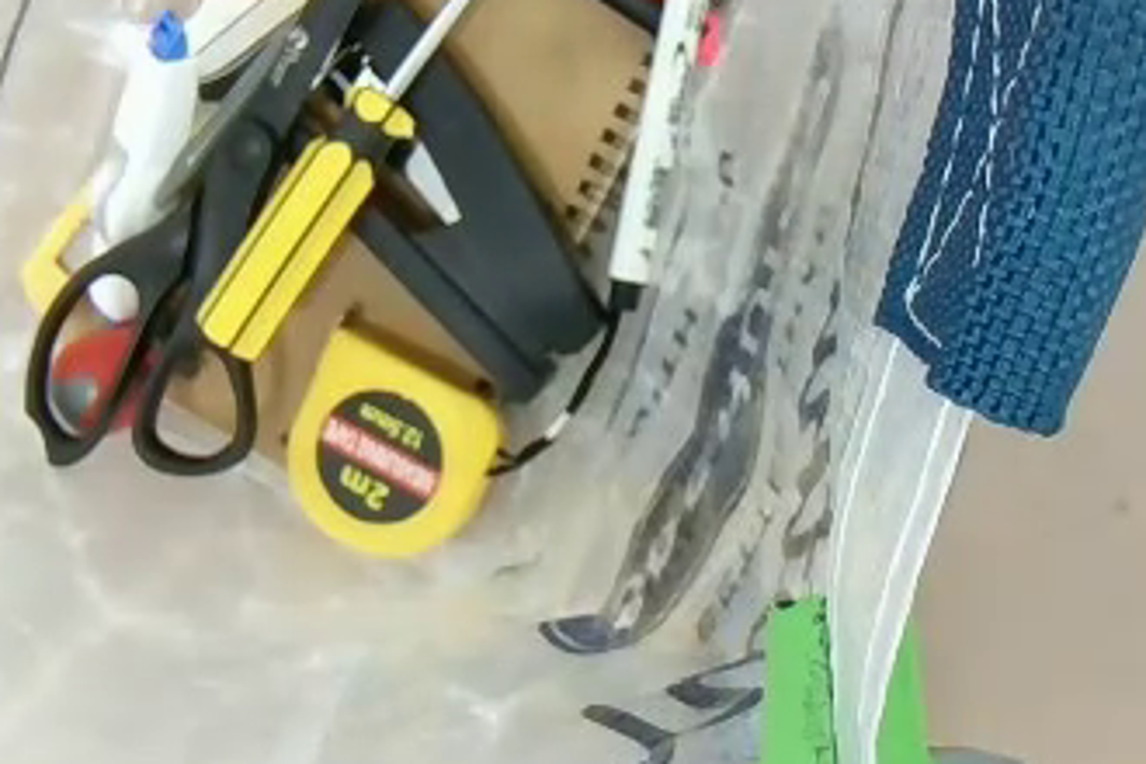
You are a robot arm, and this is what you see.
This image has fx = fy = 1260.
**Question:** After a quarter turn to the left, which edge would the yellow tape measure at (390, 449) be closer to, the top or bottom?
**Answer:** bottom

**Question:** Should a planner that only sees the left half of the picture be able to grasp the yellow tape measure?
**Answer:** yes

